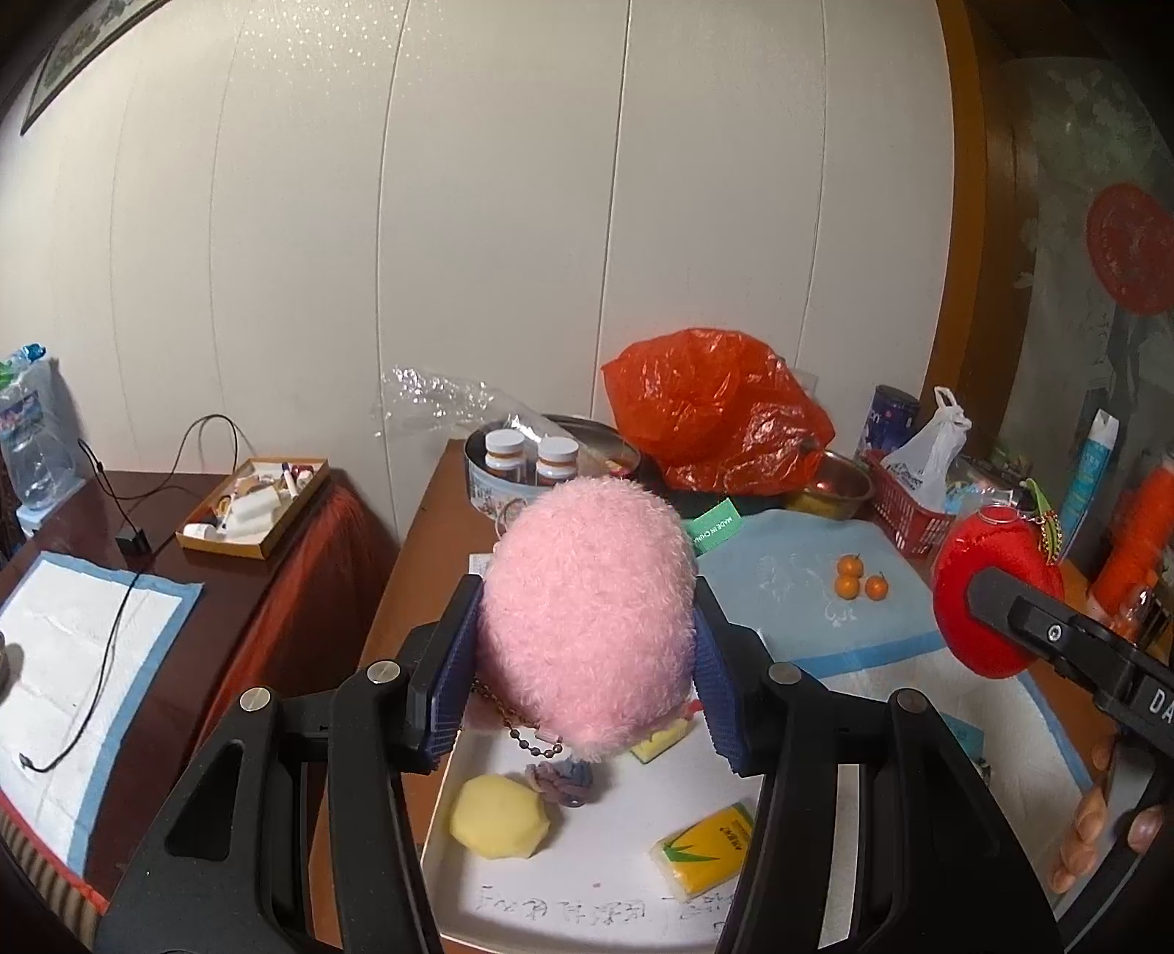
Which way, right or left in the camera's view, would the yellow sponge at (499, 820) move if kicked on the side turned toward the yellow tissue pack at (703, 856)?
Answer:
left
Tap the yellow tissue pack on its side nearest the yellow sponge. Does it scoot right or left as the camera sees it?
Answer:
right
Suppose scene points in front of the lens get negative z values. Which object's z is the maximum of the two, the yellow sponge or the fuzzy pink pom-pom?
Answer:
the fuzzy pink pom-pom
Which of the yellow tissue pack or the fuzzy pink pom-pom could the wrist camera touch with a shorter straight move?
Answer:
the fuzzy pink pom-pom
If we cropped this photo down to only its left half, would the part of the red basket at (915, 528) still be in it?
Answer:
no
